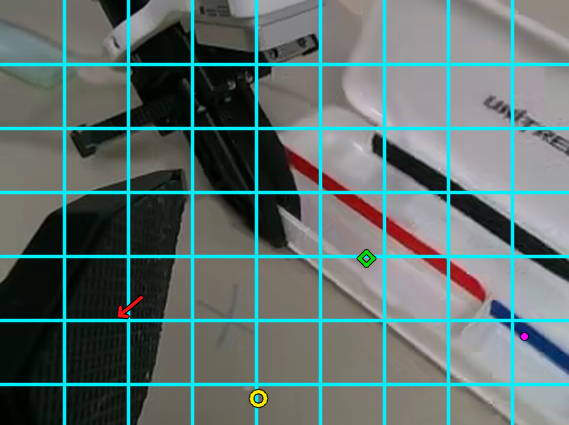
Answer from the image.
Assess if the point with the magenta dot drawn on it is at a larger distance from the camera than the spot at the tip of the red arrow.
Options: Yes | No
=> Yes
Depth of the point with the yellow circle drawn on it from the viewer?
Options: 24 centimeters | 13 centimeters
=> 24 centimeters
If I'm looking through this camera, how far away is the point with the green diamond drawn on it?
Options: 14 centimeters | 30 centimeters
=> 30 centimeters
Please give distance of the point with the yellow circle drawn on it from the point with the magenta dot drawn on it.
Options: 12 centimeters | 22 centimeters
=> 12 centimeters
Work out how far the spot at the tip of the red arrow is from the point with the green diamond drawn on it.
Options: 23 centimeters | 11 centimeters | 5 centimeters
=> 23 centimeters
